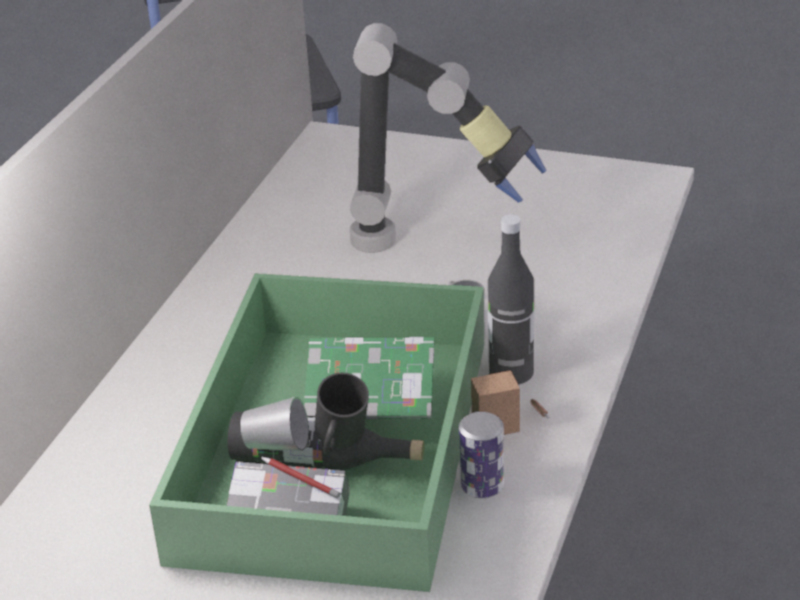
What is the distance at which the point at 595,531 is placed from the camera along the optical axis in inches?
124.61

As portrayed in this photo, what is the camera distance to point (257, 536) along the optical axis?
2.168 meters

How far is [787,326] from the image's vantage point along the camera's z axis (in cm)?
372.8

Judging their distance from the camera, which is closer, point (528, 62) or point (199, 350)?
point (199, 350)

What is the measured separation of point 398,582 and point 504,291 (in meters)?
0.529

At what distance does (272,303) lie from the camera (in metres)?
2.670

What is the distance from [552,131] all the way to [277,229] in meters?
1.784

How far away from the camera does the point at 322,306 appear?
2.655m

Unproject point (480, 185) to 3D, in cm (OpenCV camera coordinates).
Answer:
(16.3, -23.2, 310.7)

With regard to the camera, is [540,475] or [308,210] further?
[308,210]

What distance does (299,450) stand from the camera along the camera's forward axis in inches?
91.02

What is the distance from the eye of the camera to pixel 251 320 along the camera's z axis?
8.554ft

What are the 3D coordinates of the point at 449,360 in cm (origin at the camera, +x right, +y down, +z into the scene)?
(8.5, 10.3, 261.7)

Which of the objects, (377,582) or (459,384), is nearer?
(377,582)

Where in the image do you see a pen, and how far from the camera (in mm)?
[303, 477], 2238 mm

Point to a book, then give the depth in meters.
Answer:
[381, 369], 2.431 meters

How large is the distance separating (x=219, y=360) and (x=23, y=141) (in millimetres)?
2479

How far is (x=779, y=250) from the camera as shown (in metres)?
4.008

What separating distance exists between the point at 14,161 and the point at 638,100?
2827 millimetres
